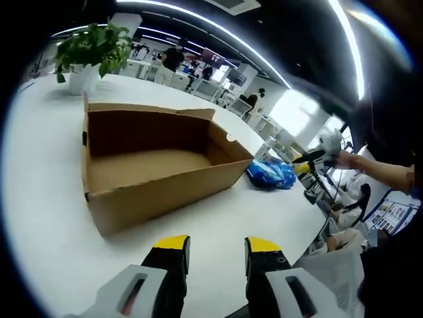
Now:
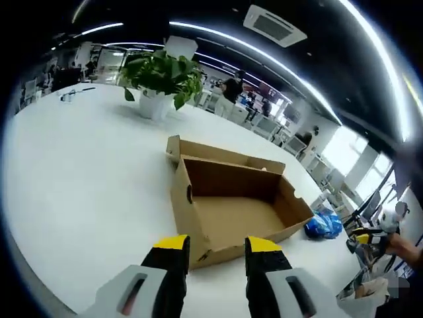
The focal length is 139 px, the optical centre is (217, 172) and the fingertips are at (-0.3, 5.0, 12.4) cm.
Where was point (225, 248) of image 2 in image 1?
[108, 191]
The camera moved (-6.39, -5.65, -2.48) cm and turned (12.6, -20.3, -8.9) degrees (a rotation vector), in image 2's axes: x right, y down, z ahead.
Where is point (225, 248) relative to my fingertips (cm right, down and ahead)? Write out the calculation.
In image 1: (108, 191)
Lens distortion: too large to triangulate
Depth by eye ≈ 13.2 cm
Right of the camera ≈ 0.8 cm
Down from the camera ≈ 8.0 cm
From the fingertips = (right, down, depth) - fingertips = (0.8, 8.0, 13.2) - (-0.3, 5.0, 12.4) = (1.1, 3.0, 0.8) cm
Between the fingers? no
